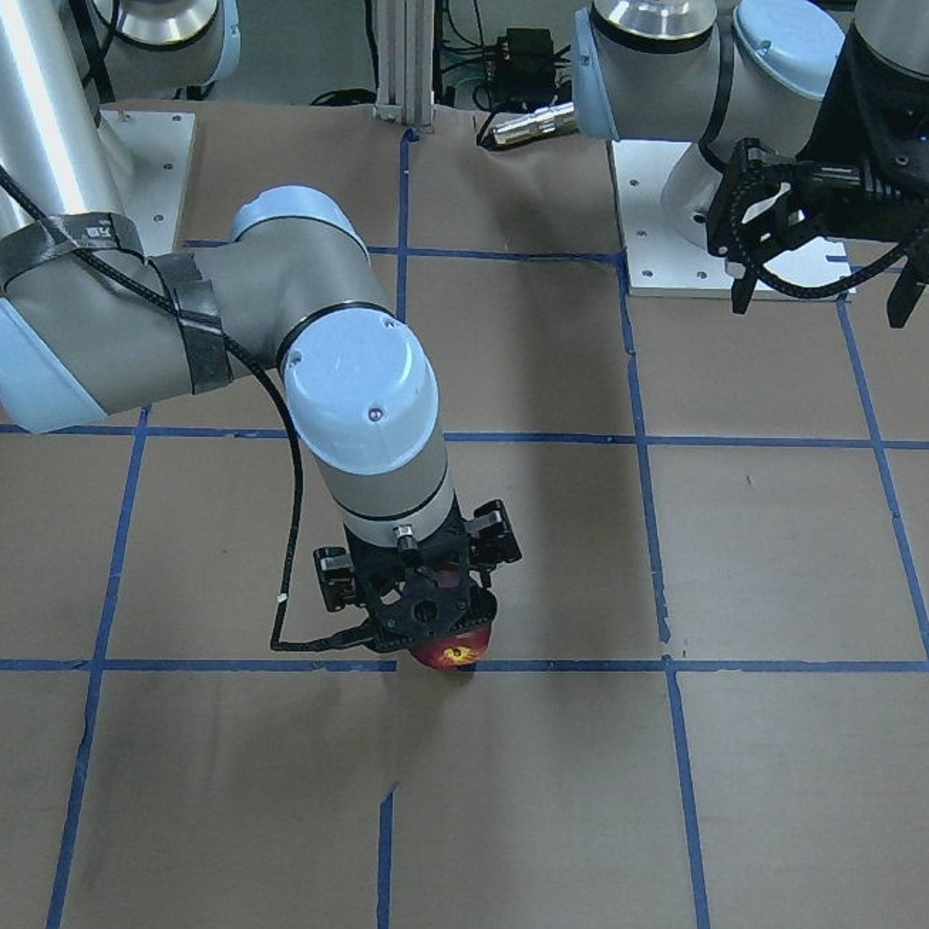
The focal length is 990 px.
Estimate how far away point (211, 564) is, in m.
0.90
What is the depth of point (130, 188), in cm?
108.8
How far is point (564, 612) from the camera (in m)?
0.89
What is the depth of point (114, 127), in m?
1.14
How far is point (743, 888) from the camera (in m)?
0.77
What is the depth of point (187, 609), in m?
0.87
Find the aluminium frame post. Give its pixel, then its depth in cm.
(406, 27), 109.0 cm
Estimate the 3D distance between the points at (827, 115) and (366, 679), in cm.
55.8
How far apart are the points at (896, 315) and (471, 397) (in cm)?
49.1
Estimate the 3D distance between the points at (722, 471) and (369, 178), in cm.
53.3
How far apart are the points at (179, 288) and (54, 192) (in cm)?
8.1
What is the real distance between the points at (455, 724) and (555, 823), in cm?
11.3
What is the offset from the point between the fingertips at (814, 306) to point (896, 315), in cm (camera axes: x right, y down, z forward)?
4.3, 0.8, -1.5
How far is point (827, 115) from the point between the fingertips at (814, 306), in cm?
13.5
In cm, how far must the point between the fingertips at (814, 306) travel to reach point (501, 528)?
25.3
